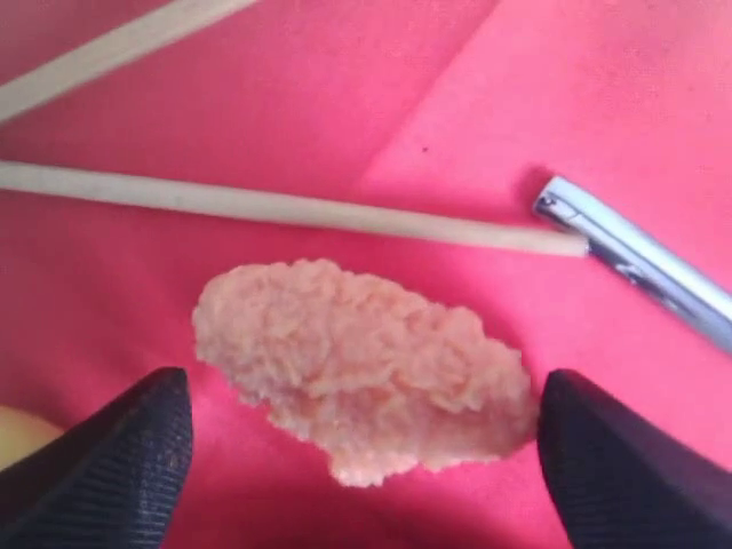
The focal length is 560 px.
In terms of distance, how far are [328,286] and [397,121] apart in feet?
0.131

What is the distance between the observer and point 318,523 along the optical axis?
135mm

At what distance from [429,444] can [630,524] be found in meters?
0.038

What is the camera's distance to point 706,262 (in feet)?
0.401

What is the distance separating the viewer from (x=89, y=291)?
0.134 metres

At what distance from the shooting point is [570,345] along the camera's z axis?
12.7cm

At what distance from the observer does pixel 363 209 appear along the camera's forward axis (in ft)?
0.410

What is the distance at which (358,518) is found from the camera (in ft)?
0.440

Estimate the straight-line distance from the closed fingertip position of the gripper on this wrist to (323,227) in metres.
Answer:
0.041

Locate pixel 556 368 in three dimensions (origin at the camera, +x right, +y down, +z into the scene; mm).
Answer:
(43, 26, 127)

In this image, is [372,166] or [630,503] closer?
[630,503]

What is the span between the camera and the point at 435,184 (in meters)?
0.125

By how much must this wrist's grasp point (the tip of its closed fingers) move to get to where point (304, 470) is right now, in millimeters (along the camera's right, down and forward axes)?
(-15, 18, 14)

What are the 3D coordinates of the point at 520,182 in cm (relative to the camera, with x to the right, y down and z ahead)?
(3.5, -1.5, 12.4)

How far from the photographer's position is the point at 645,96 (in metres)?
0.120

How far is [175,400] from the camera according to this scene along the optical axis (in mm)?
109

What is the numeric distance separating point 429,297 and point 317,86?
53mm

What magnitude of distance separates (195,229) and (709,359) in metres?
0.118

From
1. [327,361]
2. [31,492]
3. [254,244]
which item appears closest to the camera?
[31,492]

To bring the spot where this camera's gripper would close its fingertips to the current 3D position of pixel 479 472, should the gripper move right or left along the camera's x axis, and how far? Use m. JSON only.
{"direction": "right", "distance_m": 0.025}

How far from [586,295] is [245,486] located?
0.091 meters

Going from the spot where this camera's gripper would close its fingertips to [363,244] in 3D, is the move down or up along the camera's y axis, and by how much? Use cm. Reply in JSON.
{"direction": "up", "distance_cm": 3.5}

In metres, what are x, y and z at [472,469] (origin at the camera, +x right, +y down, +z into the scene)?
(0.025, 0.050, 0.131)

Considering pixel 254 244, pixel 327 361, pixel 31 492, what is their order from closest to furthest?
pixel 31 492 < pixel 327 361 < pixel 254 244
